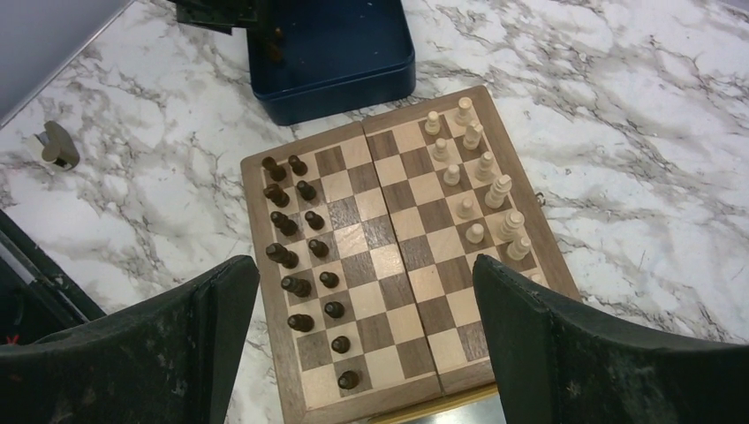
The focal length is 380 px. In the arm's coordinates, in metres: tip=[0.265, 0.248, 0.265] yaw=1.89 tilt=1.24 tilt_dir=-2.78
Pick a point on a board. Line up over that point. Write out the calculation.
Board: at (401, 256)
Going straight down, the gripper lands at: (398, 320)
Error right in the picture ≈ 0.004 m
Error up in the picture ≈ 0.060 m
Picture right, in the arm's axes = (cos(yaw), sin(yaw)) = (cos(1.89), sin(1.89)) = (-0.314, 0.949)
Picture up, in the arm's axes = (-sin(yaw), cos(yaw)) = (-0.949, -0.314)
Move = error right × picture right + error up × picture up = 0.004 × (-0.314, 0.949) + 0.060 × (-0.949, -0.314) = (-0.058, -0.015) m
New position = tip + move = (0.265, 0.248) + (-0.058, -0.015) = (0.207, 0.233) m
Length of the move = √((-0.058)² + (-0.015)²) = 0.060 m
Lined up already (within 0.02 m)? 0.060 ≥ 0.02, so no
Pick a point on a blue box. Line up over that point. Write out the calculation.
Blue box: at (342, 33)
Going straight down, the gripper lands at: (398, 320)
Error right in the picture ≈ -0.065 m
Error up in the picture ≈ 0.364 m
Picture right, in the arm's axes = (cos(yaw), sin(yaw)) = (cos(1.89), sin(1.89)) = (-0.314, 0.949)
Picture up, in the arm's axes = (-sin(yaw), cos(yaw)) = (-0.949, -0.314)
Move = error right × picture right + error up × picture up = -0.065 × (-0.314, 0.949) + 0.364 × (-0.949, -0.314) = (-0.325, -0.176) m
New position = tip + move = (0.265, 0.248) + (-0.325, -0.176) = (-0.060, 0.072) m
Length of the move = √((-0.325)² + (-0.176)²) = 0.370 m
Lined up already (within 0.02 m)? 0.370 ≥ 0.02, so no
